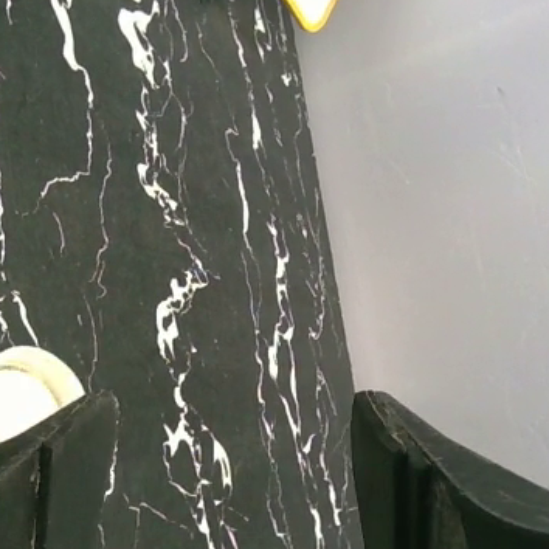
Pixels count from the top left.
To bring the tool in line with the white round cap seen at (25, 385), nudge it left.
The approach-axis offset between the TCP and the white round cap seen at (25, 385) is 0.037 m.
